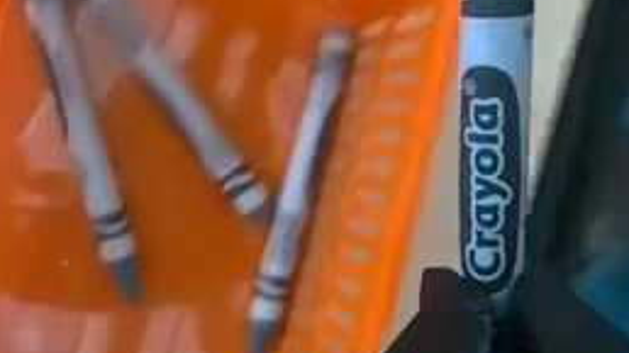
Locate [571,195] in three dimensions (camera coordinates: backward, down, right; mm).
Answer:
(-233, 6, 79)

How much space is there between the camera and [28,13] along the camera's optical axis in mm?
195

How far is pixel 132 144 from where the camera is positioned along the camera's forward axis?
8.24 inches

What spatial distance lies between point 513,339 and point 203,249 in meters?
0.14

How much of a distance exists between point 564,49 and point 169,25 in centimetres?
11.4

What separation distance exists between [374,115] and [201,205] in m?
0.05

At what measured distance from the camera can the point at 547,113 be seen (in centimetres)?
23.0

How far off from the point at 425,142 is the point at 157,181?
78 millimetres

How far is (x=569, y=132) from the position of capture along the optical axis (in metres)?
0.23

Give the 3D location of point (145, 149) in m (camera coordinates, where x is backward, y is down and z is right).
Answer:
(-0.210, -0.007, -0.042)

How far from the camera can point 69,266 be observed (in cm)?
20.9

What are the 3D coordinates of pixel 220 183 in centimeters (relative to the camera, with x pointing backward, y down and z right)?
(-20.9, 0.2, -2.3)

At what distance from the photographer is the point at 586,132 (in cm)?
23.3

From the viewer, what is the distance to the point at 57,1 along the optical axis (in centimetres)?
19.5

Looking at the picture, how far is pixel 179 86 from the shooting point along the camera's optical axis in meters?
0.20

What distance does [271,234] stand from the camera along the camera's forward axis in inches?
8.30

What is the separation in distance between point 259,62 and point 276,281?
58mm

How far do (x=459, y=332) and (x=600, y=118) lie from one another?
0.564 ft
